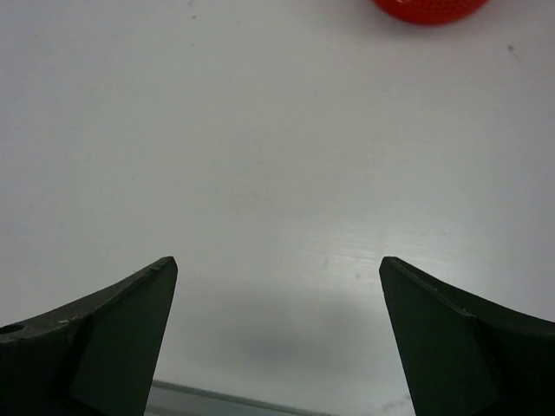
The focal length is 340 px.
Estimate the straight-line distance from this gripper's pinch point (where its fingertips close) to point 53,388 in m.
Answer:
0.092

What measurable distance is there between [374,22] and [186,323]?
1.476 feet

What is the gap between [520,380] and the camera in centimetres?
6.2

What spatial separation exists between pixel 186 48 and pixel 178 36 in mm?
25

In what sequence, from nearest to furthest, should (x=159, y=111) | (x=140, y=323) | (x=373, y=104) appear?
1. (x=140, y=323)
2. (x=373, y=104)
3. (x=159, y=111)

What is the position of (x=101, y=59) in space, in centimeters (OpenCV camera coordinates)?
(-26.7, -22.4, 50.1)

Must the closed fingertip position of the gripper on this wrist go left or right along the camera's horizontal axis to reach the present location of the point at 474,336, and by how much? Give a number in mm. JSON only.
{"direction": "right", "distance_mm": 45}

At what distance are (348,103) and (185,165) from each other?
22.3 centimetres

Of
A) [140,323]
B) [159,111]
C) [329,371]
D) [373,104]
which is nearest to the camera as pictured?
[140,323]

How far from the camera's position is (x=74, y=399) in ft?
0.253

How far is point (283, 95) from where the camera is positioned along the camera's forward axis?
44.3 centimetres

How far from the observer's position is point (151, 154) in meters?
0.453

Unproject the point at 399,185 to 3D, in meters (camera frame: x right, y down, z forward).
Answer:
(0.137, -0.029, 0.396)

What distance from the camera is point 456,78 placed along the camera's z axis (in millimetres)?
415

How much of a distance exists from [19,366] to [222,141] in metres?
0.399

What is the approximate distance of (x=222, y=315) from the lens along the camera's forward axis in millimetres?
394

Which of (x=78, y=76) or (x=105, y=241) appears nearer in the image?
(x=105, y=241)

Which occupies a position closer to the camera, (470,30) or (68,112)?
(470,30)

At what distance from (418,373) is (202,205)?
351 mm

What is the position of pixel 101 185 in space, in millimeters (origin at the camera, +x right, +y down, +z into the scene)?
(-243, -34, 455)

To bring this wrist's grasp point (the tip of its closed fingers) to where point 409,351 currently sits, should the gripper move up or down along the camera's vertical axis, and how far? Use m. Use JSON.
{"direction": "down", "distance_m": 0.026}

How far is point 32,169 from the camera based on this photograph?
47.6 cm

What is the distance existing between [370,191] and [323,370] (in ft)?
0.675

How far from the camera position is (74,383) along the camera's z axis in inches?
3.04

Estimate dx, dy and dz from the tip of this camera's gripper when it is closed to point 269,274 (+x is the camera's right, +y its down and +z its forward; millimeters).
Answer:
(-13, 51, 248)

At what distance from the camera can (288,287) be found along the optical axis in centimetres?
39.0
